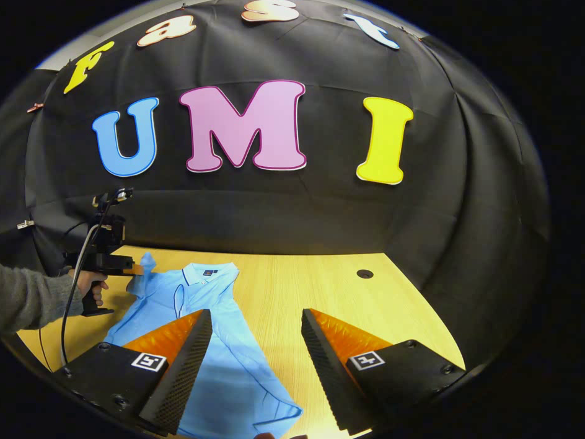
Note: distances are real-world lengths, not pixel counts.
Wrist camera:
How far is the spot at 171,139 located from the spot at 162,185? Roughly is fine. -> Close to 169 mm.
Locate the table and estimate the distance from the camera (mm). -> 334,294, 466 mm
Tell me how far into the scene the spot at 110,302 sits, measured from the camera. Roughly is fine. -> 316 mm, roughly.
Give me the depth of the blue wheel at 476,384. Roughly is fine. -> There isn't a blue wheel in this view.
